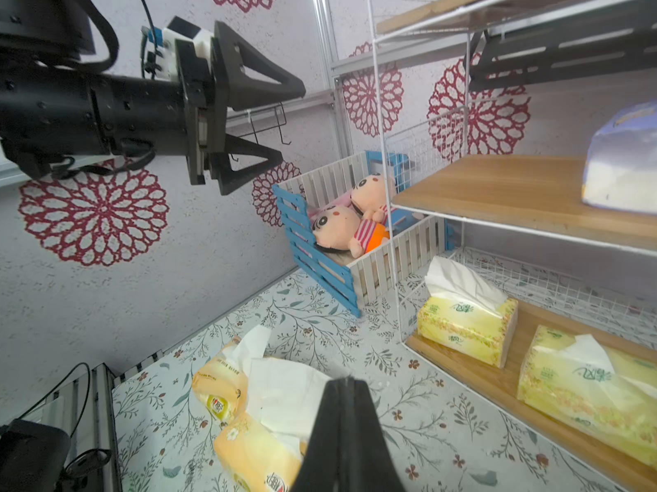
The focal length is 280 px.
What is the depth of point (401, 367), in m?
0.439
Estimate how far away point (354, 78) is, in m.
0.747
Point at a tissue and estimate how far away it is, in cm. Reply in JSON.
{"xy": [596, 388], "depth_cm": 29.3}
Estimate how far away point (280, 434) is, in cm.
31.5
